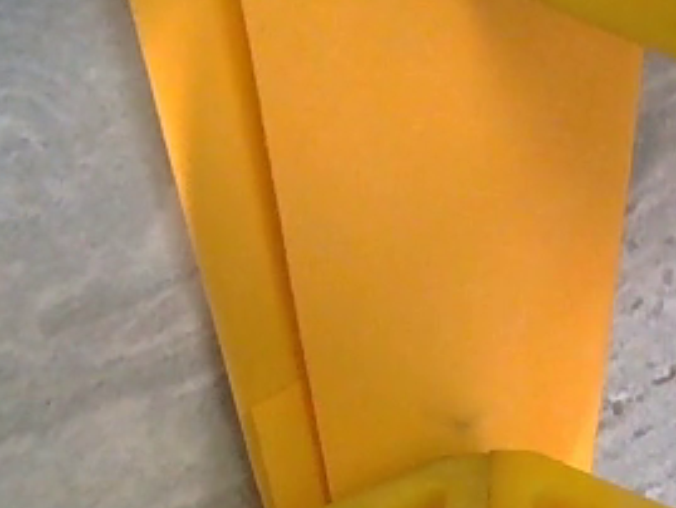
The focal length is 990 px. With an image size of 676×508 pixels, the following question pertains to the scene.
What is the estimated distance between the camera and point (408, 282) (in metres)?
0.084

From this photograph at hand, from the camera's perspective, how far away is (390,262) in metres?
0.082

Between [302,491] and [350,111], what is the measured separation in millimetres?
32

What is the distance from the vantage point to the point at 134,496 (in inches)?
3.15

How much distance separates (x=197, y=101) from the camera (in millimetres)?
72

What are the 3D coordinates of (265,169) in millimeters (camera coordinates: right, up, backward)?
(-5, 7, -76)

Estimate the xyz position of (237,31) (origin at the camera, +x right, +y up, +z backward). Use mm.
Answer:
(-7, 16, -72)

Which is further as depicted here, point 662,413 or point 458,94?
point 662,413

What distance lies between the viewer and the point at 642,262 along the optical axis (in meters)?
0.102

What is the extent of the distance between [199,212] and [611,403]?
0.172 ft

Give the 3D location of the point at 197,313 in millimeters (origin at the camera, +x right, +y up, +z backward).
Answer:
(-11, -4, -79)

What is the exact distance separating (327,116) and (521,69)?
0.019 metres

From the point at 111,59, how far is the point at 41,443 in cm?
2.8

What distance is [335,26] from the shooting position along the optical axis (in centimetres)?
7.5

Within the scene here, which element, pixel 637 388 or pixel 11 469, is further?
pixel 637 388

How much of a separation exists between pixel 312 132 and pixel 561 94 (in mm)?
25

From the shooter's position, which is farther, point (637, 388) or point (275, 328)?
point (637, 388)

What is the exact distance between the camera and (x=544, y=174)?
8.8cm

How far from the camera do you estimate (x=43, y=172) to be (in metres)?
0.071

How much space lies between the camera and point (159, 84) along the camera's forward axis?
0.071 m
